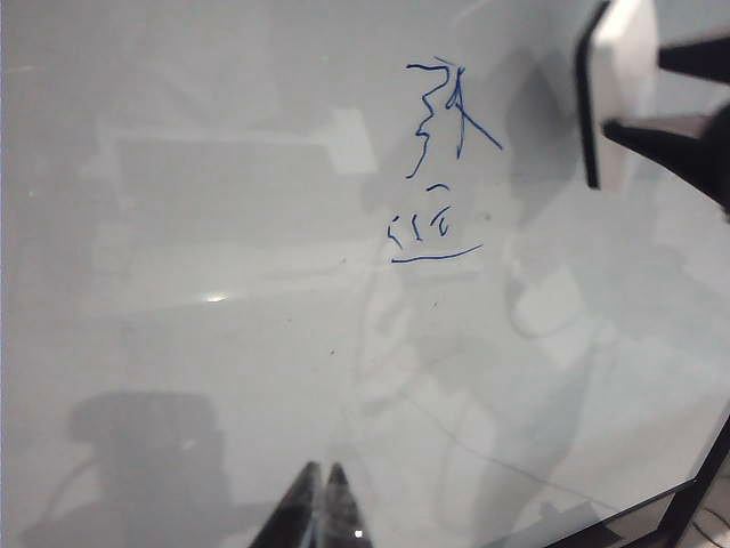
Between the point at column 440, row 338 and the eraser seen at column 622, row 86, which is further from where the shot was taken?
the point at column 440, row 338
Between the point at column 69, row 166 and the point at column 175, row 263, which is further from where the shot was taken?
the point at column 175, row 263
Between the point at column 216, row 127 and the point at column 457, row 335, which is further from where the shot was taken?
the point at column 457, row 335
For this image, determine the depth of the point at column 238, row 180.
30.5cm
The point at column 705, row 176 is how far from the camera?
28.6cm
